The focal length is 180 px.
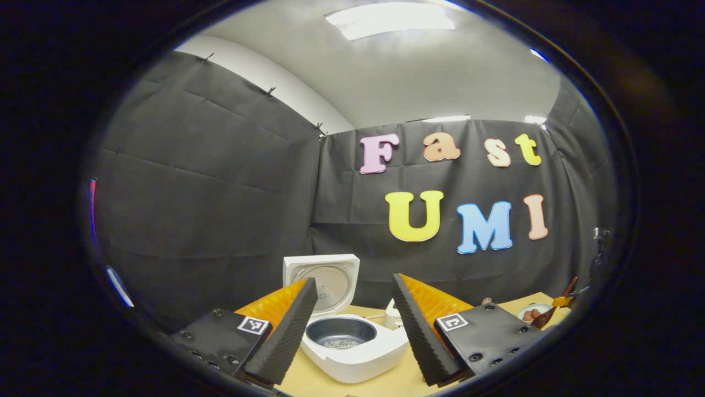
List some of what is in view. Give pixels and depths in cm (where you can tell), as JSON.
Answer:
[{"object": "white rice cooker", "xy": [358, 358]}, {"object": "dark inner pot", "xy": [340, 333], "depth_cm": 45.4}]

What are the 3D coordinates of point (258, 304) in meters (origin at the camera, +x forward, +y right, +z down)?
(0.085, -0.062, 0.077)

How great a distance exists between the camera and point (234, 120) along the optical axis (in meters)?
0.694

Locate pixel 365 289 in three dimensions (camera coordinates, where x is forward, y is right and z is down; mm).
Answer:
(932, 81, 596)

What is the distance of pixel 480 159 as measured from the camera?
851mm

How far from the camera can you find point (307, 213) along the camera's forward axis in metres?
1.208

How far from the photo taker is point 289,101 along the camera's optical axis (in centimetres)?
181.3

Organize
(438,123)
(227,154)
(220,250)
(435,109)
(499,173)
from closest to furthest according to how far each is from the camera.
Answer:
(220,250), (227,154), (499,173), (438,123), (435,109)

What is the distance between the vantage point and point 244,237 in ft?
2.441

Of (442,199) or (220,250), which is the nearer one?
(220,250)

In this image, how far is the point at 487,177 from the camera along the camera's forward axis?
2.655 ft

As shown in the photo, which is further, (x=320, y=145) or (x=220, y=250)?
(x=320, y=145)

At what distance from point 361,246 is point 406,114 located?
277.1 cm

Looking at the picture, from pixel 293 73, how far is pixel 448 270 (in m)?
3.121

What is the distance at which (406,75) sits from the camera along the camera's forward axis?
1.742m

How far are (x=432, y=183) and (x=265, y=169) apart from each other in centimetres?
97.7

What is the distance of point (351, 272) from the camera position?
540 millimetres

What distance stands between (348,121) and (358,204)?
2723 millimetres
